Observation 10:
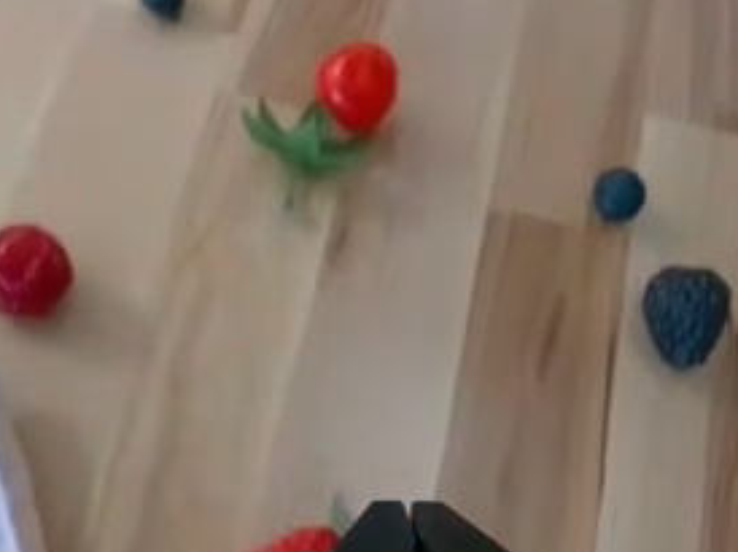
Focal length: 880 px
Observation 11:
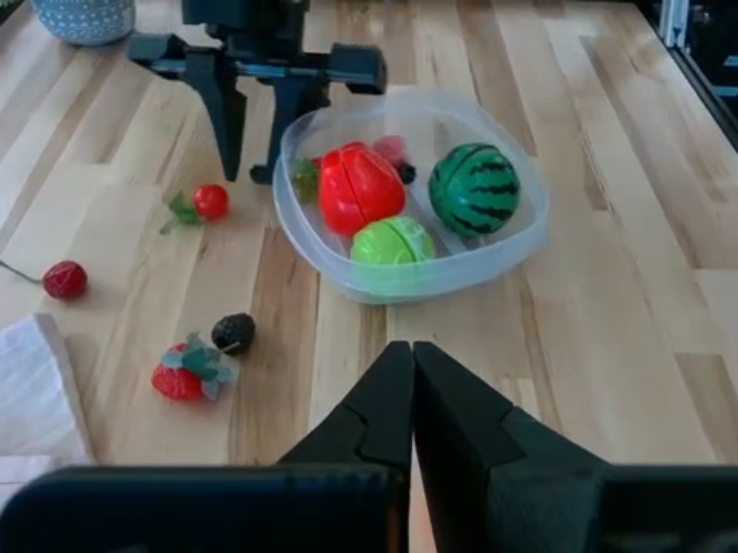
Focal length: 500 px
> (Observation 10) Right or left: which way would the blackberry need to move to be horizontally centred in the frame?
Left.
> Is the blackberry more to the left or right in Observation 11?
Left.
